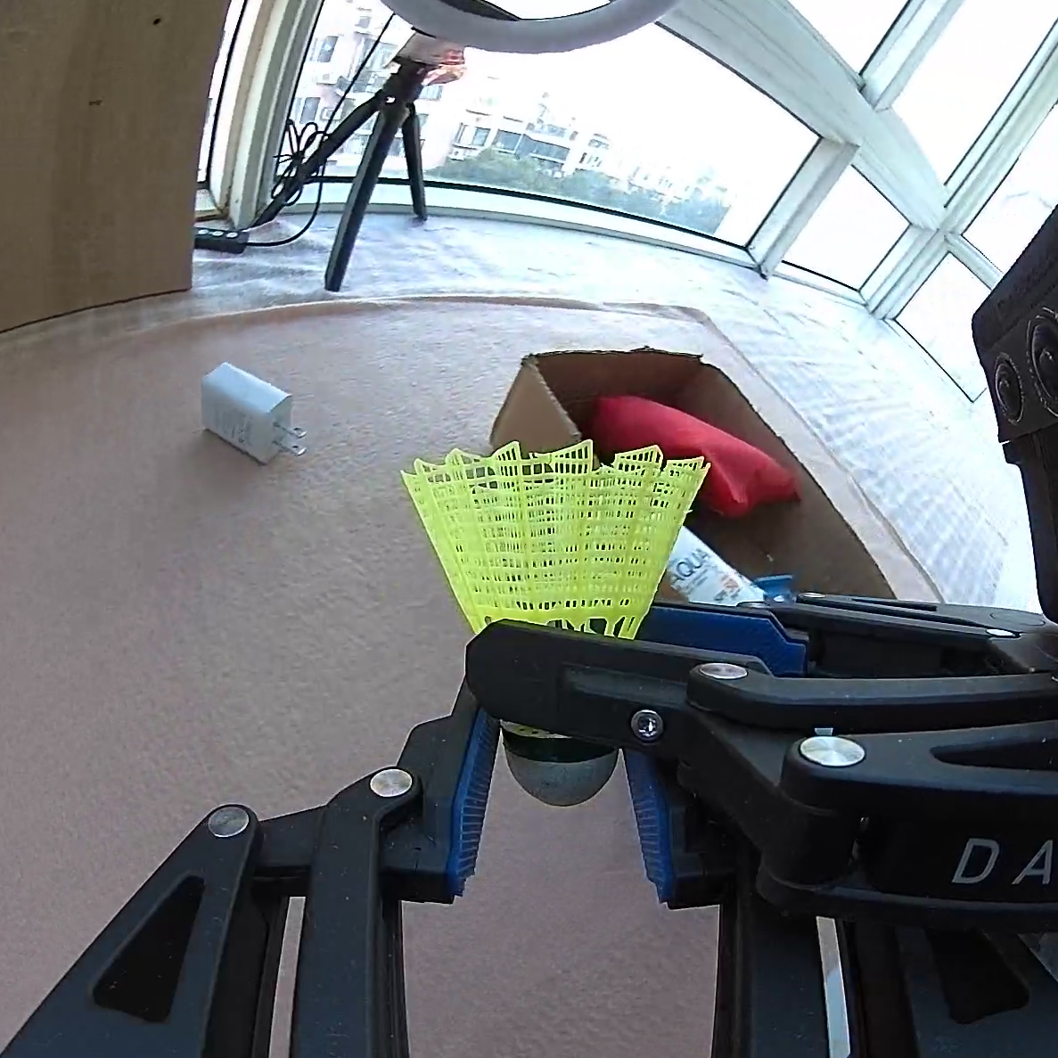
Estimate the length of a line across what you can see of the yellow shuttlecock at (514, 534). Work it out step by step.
True size ≈ 4.6 cm
Edge pixels: (426, 531), (673, 542)
Apparent size = √((673 - 426)² + (542 - 531)²) = 247 px
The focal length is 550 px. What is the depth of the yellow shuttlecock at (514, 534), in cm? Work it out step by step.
Distance = focal length · true size / apparent size = 550 · 4.6 / 247 = 10.2 cm
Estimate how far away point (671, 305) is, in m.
0.596
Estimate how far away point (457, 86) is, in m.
0.425
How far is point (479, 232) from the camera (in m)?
0.517
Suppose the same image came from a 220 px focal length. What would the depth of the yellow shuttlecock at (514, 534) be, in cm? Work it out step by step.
Distance = focal length · true size / apparent size = 220 · 4.6 / 247 = 4.1 cm
